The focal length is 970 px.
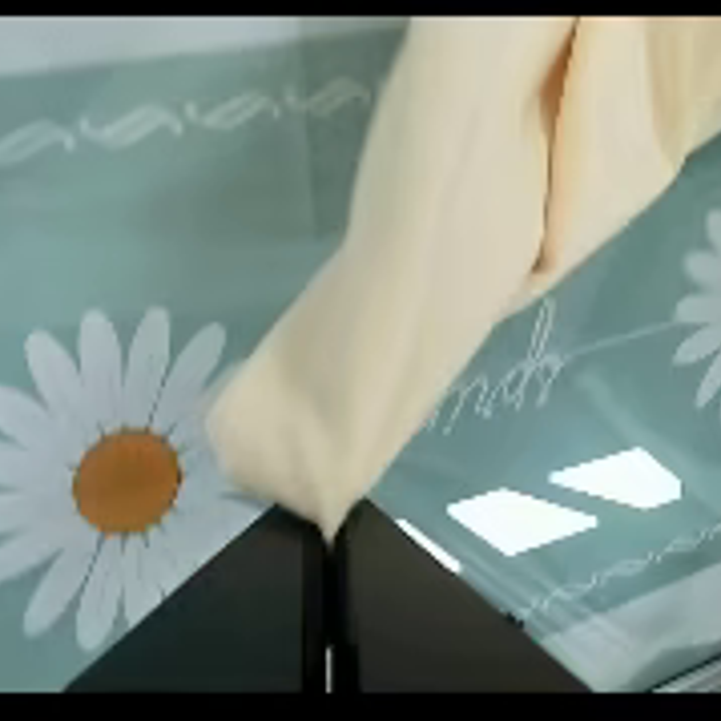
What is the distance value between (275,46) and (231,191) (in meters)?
0.050

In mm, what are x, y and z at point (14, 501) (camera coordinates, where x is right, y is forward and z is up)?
(-116, 322, -47)

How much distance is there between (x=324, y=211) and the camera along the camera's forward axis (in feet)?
1.141

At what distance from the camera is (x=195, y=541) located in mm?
358

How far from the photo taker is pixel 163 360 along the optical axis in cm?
33.4

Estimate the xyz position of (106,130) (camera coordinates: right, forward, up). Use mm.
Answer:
(-80, 303, 72)

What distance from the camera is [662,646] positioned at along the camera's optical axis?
1.621 ft

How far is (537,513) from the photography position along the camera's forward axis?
0.434 metres

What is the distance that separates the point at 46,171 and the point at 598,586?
316 mm

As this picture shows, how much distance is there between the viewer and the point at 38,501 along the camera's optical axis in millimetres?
326

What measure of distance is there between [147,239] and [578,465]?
224 millimetres

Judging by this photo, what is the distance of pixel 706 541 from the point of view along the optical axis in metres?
0.493

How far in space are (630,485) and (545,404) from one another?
0.071 metres

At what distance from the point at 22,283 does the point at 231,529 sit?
0.121 m

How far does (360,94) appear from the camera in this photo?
341mm

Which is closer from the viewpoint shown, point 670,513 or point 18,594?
point 18,594

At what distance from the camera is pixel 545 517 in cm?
43.8

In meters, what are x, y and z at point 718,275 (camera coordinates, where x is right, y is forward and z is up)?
(0.164, 0.448, 0.039)

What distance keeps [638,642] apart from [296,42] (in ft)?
1.103

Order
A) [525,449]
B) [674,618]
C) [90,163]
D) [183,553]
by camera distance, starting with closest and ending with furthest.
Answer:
[90,163] < [183,553] < [525,449] < [674,618]

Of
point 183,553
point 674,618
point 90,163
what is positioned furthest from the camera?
point 674,618

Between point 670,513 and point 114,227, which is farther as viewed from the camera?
point 670,513

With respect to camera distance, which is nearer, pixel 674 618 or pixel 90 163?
pixel 90 163
